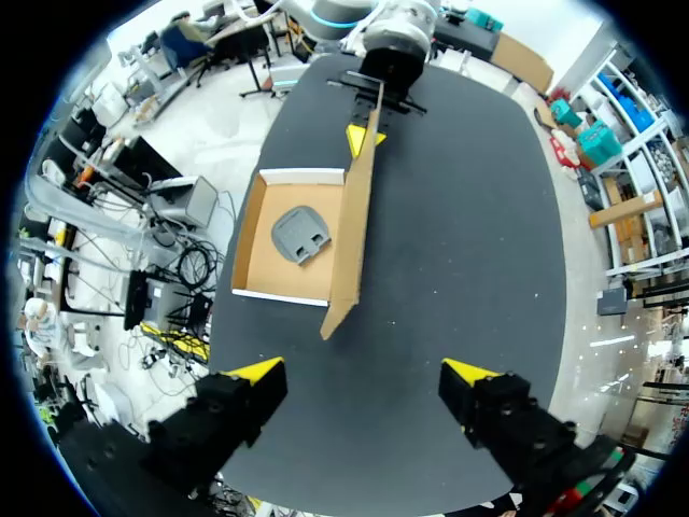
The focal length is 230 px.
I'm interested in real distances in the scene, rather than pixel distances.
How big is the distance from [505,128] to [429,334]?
1.863 feet

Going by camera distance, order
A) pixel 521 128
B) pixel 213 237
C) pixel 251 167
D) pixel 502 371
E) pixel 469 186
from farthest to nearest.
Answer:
pixel 251 167, pixel 213 237, pixel 521 128, pixel 469 186, pixel 502 371

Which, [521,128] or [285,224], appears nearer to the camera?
[285,224]

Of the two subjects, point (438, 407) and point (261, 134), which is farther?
point (261, 134)

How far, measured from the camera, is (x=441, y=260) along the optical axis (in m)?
0.345

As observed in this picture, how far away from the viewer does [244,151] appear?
3.963 feet

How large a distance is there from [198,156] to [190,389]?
162.9 cm

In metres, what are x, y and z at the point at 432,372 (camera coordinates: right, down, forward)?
(0.112, 0.149, 0.317)

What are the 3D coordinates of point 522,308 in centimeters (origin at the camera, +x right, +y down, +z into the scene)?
(30.3, 6.0, 33.9)

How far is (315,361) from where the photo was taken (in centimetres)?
31.2

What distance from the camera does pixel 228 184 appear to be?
1.157m

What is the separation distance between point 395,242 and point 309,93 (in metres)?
0.425

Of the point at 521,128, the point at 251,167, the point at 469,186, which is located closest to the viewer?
the point at 469,186

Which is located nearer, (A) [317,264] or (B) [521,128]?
(A) [317,264]

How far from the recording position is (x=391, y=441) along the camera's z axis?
29.6cm

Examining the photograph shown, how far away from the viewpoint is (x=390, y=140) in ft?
1.239

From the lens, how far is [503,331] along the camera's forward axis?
331 mm

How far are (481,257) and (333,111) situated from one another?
0.419 m

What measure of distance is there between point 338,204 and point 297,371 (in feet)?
0.873

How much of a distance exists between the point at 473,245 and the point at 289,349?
0.344m

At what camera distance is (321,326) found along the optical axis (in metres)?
0.321

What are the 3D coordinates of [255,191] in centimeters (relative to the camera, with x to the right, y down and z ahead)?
(-16.8, -13.8, 31.8)

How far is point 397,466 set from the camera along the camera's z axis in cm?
28.7
